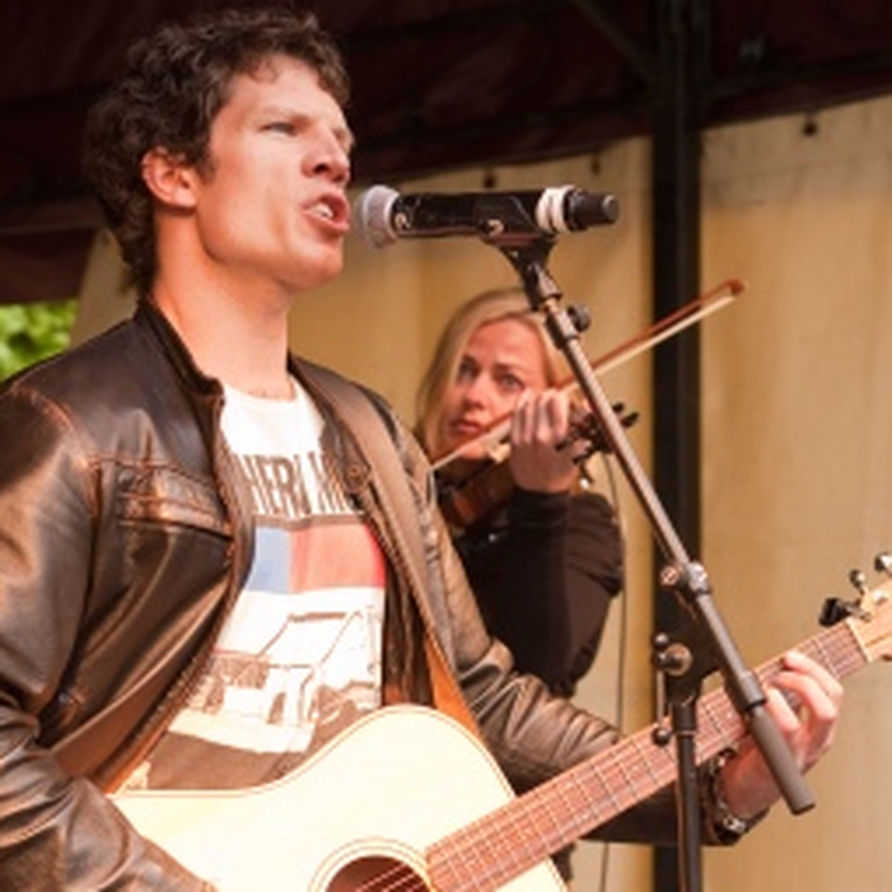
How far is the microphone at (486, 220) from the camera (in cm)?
258.6
